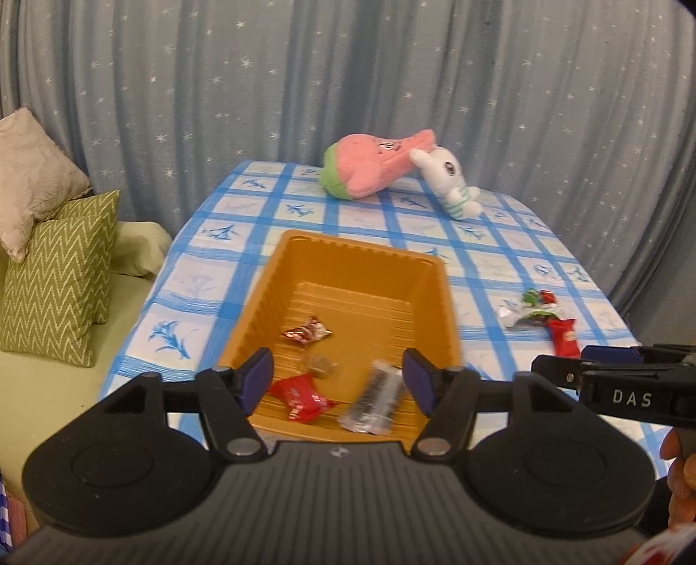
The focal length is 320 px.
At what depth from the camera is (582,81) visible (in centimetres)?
63.7

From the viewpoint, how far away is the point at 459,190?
0.617 metres

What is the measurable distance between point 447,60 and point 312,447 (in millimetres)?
883

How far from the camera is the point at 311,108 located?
2.522 ft

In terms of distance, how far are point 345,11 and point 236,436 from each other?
0.875m

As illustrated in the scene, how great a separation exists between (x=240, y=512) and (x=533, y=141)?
3.570ft

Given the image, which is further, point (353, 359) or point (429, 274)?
point (429, 274)

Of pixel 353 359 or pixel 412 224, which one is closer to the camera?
pixel 353 359

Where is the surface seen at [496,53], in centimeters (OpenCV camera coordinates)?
(40.1, -56.6, 61.3)

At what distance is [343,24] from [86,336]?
99.7 centimetres

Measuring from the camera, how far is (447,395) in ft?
0.268

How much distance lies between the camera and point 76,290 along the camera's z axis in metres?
0.593

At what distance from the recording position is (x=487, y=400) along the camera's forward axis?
3.28 inches

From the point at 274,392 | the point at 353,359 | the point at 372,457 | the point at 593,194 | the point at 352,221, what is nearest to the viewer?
the point at 372,457

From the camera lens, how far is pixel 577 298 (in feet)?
1.619

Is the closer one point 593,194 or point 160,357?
point 160,357

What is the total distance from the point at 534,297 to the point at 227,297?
474mm

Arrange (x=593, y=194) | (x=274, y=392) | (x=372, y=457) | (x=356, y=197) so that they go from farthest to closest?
(x=593, y=194) → (x=356, y=197) → (x=274, y=392) → (x=372, y=457)

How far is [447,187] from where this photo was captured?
60.5 cm

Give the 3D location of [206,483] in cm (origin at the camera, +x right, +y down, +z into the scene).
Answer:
(-2.4, 3.8, 4.7)

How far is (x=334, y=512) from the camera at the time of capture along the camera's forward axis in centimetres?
4.3

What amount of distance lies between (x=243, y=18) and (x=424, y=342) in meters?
0.833

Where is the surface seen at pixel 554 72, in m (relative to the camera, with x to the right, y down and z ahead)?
(0.641, -0.600, 0.660)
